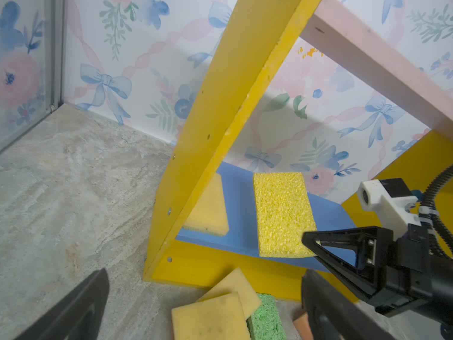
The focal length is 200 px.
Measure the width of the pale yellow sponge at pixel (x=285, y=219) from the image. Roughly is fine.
~8 cm.
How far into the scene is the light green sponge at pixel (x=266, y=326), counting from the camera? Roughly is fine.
~37 cm.
